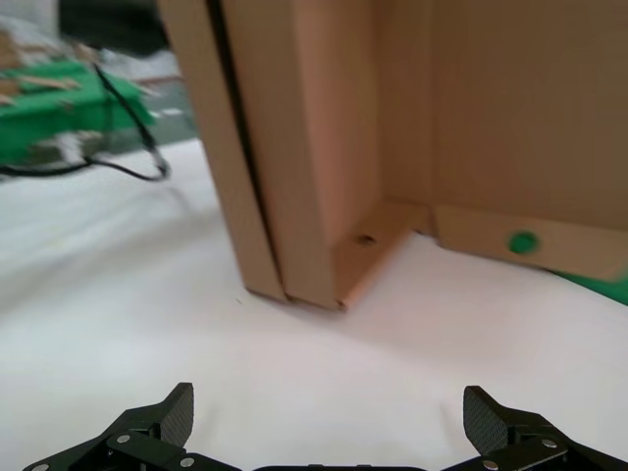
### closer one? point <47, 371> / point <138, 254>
Point <47, 371>.

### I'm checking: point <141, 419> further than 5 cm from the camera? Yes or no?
Yes.

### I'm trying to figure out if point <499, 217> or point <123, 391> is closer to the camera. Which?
Point <123, 391>.

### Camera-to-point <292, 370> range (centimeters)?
Roughly 24.1 cm.

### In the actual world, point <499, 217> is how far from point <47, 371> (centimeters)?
Roughly 37.3 cm.

